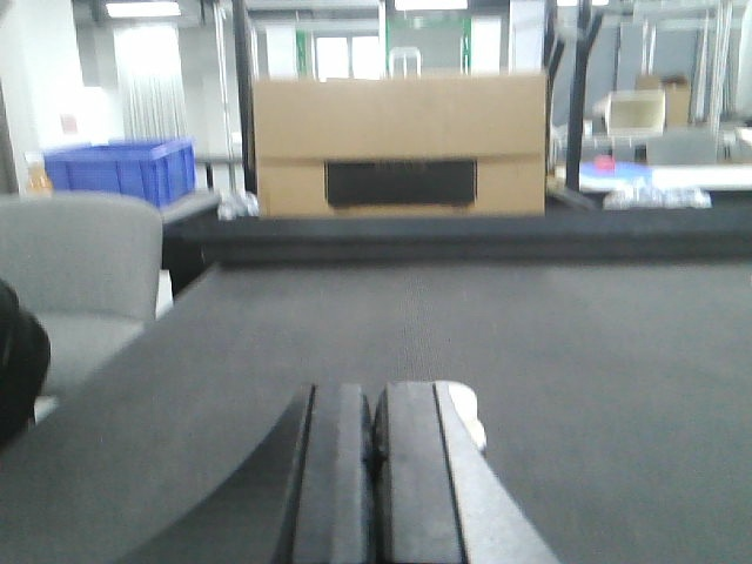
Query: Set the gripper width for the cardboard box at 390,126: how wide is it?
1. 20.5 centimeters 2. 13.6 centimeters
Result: 1. 20.5 centimeters
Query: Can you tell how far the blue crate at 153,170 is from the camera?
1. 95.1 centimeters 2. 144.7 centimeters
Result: 2. 144.7 centimeters
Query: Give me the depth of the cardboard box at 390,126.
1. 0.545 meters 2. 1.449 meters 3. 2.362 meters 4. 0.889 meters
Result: 4. 0.889 meters
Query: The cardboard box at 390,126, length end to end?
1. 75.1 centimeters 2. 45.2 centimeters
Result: 2. 45.2 centimeters
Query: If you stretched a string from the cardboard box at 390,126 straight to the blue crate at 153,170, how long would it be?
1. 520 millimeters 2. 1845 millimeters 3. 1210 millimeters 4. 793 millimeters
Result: 4. 793 millimeters
